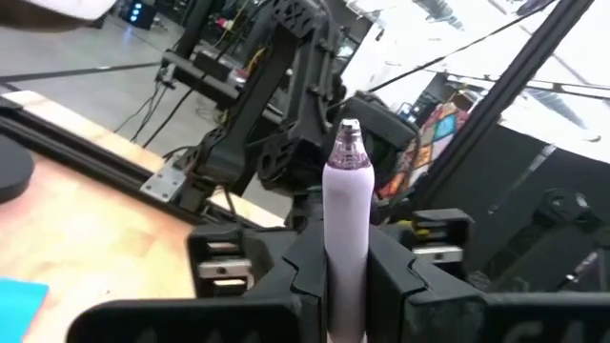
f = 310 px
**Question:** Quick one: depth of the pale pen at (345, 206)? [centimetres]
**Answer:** 7.3 cm

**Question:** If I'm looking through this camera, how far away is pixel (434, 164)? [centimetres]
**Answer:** 55.6 cm

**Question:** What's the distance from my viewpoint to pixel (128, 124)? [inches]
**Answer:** 98.9 in

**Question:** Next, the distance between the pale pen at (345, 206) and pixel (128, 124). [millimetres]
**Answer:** 2882 mm

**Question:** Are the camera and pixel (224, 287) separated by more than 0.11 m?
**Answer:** yes

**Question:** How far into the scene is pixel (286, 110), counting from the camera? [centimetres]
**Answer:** 36.1 cm

